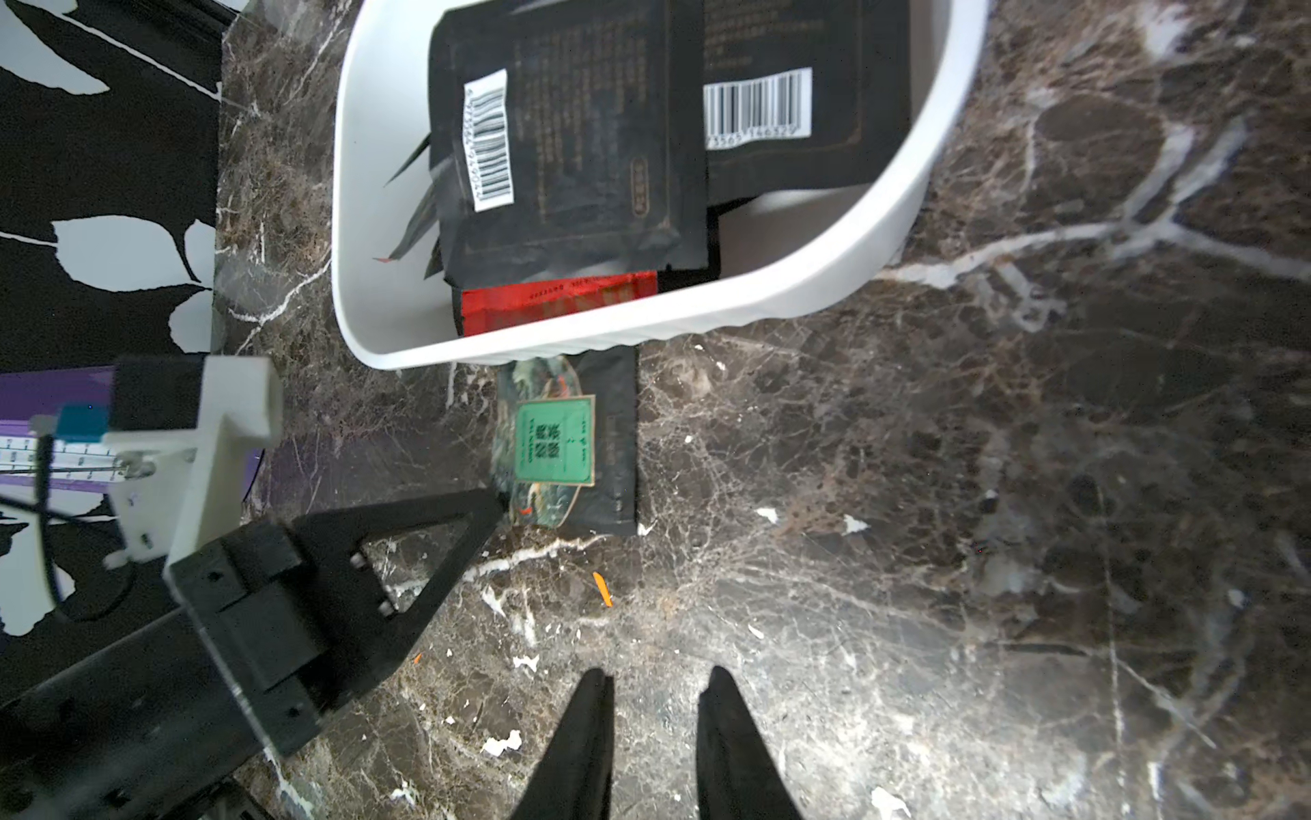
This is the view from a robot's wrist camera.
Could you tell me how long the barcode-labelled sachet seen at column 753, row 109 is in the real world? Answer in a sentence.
A ruler laid along the barcode-labelled sachet seen at column 753, row 109 would read about 0.027 m.
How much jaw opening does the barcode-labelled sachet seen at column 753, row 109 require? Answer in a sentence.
Width-wise, the barcode-labelled sachet seen at column 753, row 109 comes in at 0.015 m.
